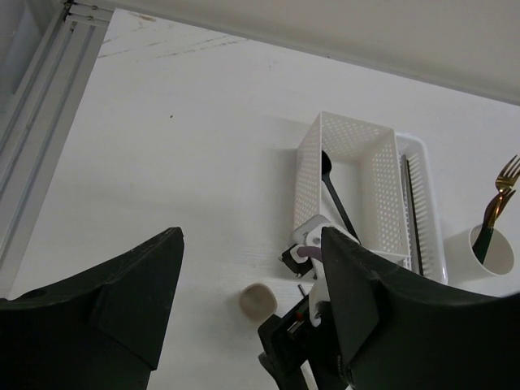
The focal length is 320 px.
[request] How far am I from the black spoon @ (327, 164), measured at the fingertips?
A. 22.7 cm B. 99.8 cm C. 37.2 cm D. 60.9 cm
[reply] C
